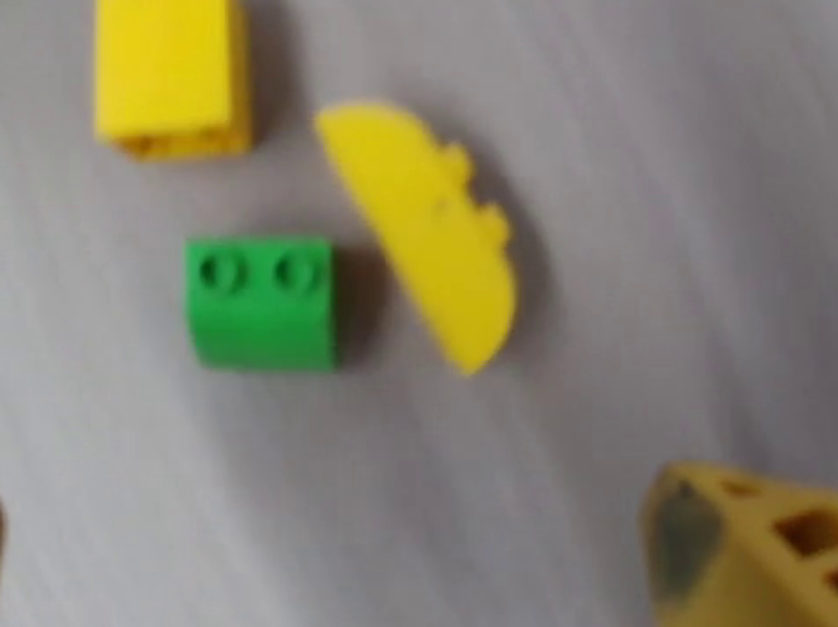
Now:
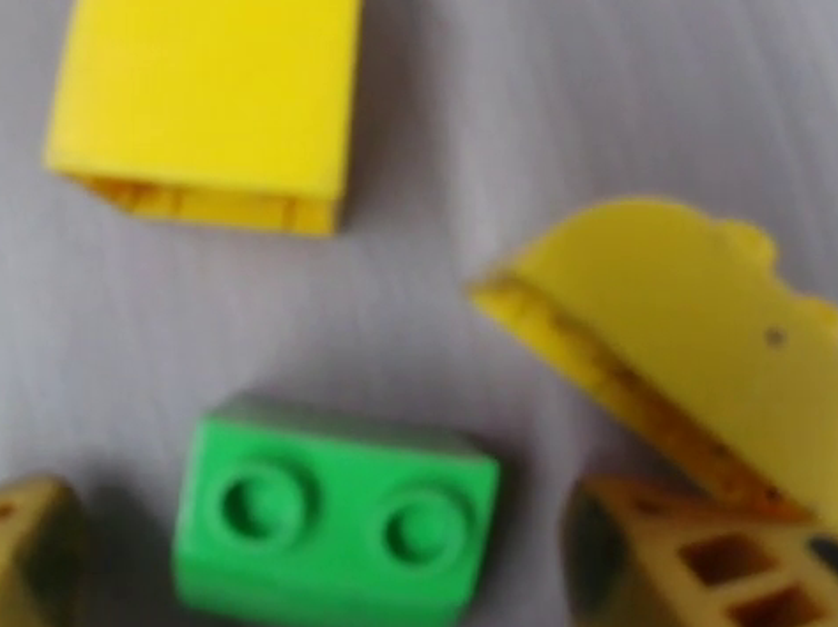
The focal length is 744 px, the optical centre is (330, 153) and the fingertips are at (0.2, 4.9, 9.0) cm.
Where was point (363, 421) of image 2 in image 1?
[278, 242]
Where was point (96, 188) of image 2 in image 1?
[122, 146]
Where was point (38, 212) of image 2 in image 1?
[93, 172]
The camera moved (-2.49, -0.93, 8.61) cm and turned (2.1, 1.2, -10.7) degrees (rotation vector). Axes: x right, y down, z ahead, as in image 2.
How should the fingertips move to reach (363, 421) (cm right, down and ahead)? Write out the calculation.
Match in image 1: (278, 242)
Lens distortion: too large to triangulate
Depth by eye ~ 9.1 cm
Right of the camera = (x - centre x) * depth / focal length = (363 - 330) * 9.1 / 744 = 0.4 cm
Down from the camera = (y - centre y) * depth / focal length = (421 - 153) * 9.1 / 744 = 3.3 cm
From the fingertips = (right, down, depth) - fingertips = (0.4, 3.3, 9.1) - (0.2, 4.9, 9.0) = (0.2, -1.6, 0.1) cm
Would closing now pinch that exact spot? maybe
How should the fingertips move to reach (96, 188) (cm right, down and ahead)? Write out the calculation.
Match in image 1: (122, 146)
Lens distortion: too large to triangulate
Depth by eye ~ 8.6 cm
Right of the camera = (x - centre x) * depth / focal length = (96 - 330) * 8.6 / 744 = -2.7 cm
Down from the camera = (y - centre y) * depth / focal length = (188 - 153) * 8.6 / 744 = 0.4 cm
From the fingertips = (right, down, depth) - fingertips = (-2.7, 0.4, 8.6) - (0.2, 4.9, 9.0) = (-2.9, -4.5, -0.4) cm
Would closing now pinch that exact spot? no
